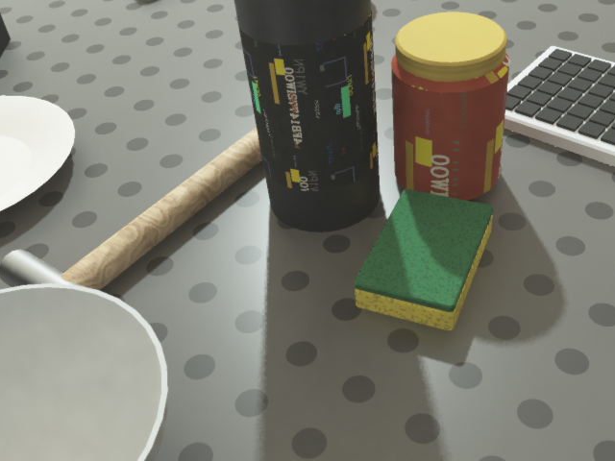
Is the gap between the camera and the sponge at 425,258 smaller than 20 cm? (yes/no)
no
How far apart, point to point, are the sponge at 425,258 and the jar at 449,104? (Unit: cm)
10.7 cm
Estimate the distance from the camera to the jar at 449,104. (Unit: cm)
50.1 cm
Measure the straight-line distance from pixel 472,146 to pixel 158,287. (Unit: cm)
24.5 cm
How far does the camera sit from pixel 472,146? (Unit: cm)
52.6 cm
